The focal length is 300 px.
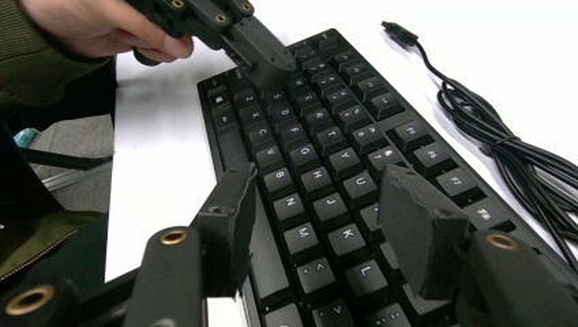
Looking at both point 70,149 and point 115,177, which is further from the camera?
point 70,149

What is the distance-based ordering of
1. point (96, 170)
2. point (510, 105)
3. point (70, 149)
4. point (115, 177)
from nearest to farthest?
point (510, 105) < point (115, 177) < point (96, 170) < point (70, 149)

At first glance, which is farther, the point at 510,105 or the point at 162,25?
the point at 510,105

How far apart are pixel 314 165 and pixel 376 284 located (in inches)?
2.83

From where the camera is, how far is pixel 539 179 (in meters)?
0.150

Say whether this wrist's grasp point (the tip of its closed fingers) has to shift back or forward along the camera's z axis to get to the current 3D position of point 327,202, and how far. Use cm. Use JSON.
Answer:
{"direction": "forward", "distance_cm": 3.9}

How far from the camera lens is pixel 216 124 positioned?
21.1cm

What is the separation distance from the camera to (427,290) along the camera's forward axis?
7.1 centimetres

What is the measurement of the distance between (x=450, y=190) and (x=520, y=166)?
48mm

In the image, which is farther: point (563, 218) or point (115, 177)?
point (115, 177)

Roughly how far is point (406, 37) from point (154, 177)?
22.7 cm

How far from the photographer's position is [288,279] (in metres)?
0.134

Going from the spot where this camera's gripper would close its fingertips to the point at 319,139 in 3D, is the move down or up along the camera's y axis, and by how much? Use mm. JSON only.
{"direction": "up", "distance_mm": 21}

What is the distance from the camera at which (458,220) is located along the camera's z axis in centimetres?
6.6

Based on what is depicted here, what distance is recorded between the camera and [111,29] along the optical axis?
0.196 metres

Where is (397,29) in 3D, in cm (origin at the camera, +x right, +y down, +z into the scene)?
(9.3, -11.5, 25.2)

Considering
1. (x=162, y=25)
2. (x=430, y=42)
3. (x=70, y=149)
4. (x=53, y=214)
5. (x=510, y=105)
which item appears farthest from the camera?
(x=70, y=149)

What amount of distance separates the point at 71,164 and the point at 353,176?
4.300ft

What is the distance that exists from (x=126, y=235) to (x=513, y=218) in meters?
0.212

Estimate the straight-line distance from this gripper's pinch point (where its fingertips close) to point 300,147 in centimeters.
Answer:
6.7

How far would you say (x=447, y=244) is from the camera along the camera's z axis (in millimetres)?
67

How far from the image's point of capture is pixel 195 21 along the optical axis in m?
0.168

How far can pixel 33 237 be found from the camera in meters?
0.298

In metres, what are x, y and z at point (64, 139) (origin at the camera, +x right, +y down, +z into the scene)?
(-1.069, -0.114, 1.403)

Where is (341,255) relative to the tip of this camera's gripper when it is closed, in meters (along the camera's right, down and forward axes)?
(0.015, 0.035, 0.021)

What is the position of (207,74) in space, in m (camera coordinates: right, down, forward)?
(-0.077, -0.086, 0.283)
